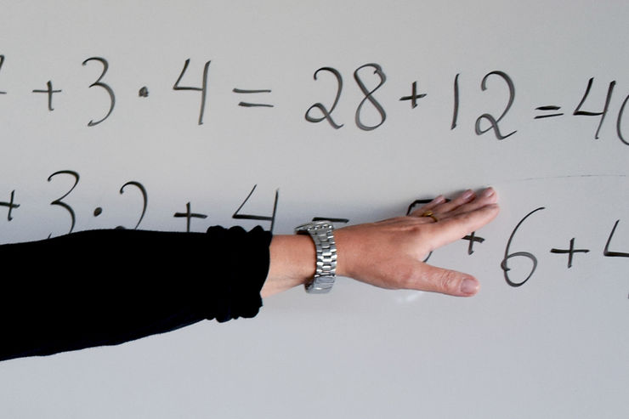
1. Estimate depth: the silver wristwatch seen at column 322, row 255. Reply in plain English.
Depth: 96.7 cm.
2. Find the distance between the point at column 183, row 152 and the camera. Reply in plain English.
Approximately 105.3 cm.
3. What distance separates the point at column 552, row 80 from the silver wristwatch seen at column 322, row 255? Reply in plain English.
28.8 cm
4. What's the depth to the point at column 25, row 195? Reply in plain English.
The camera is 109.0 cm from the point at column 25, row 195.
